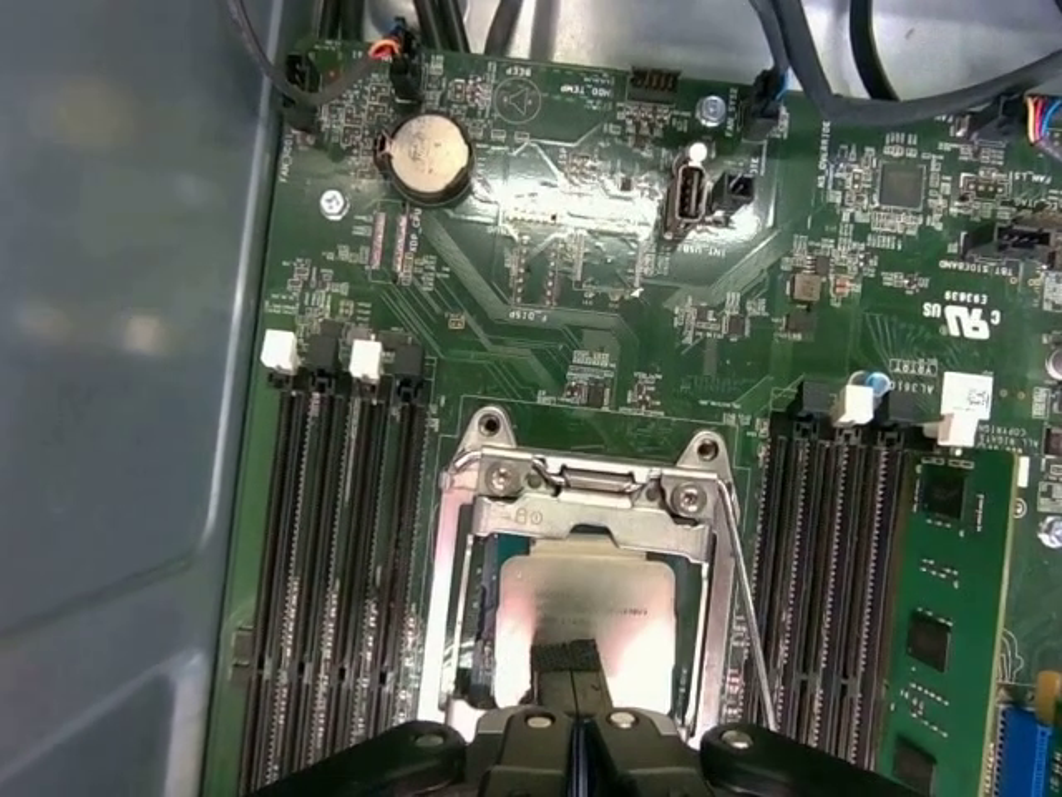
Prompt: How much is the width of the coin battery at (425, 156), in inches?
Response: 1 in

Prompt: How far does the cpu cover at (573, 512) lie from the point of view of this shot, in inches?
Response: 6 in

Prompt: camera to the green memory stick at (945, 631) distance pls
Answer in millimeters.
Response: 146 mm

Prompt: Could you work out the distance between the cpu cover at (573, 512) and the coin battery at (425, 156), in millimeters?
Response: 96 mm

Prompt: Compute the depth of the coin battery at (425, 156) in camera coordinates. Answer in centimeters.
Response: 16 cm

